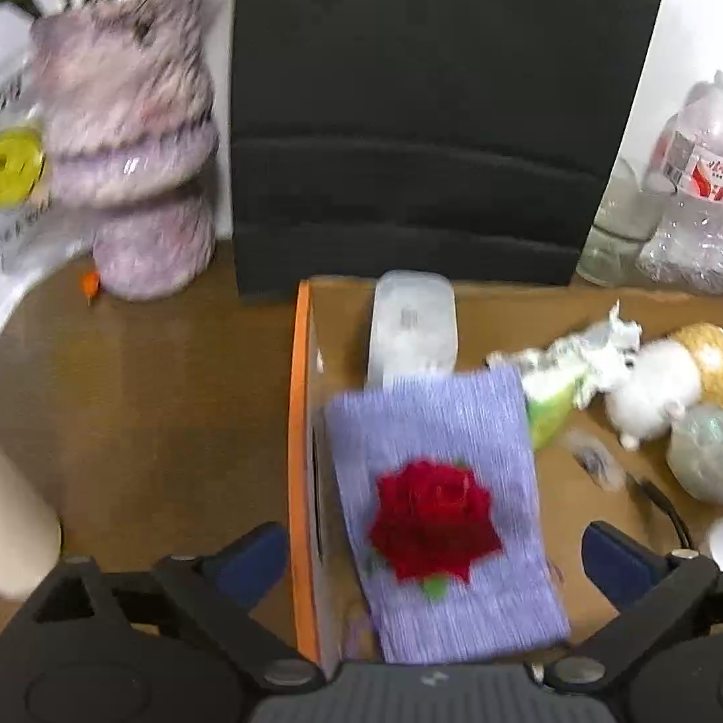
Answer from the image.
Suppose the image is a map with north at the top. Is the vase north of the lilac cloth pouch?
yes
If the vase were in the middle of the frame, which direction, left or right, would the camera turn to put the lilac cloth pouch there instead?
right
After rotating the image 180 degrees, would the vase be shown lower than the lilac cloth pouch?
yes
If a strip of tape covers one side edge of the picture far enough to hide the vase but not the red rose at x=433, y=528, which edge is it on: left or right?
left
